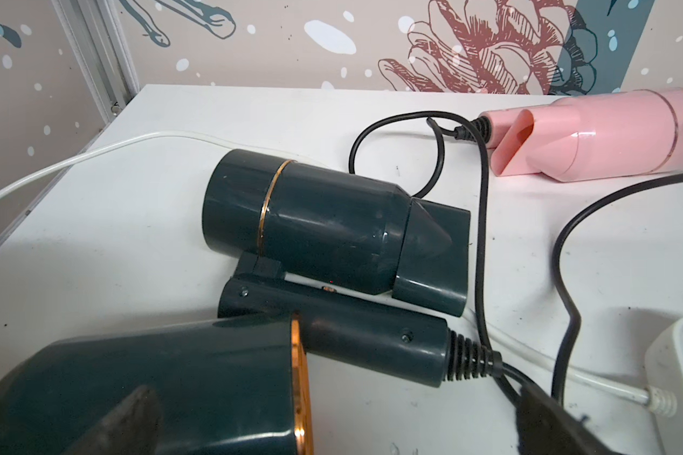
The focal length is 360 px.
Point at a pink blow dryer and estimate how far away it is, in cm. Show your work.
Location: (633, 132)
Endpoints: (595, 95), (603, 177)
Span in the image = √((603 − 595)² + (177 − 95)²) = 82 px
True span ≈ 6.1 cm
Distance from the camera = focal length × true span / span in the image = 360 × 6.1 / 82 = 26.8 cm
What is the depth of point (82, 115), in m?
0.43
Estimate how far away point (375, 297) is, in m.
0.21
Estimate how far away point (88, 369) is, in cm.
12.8
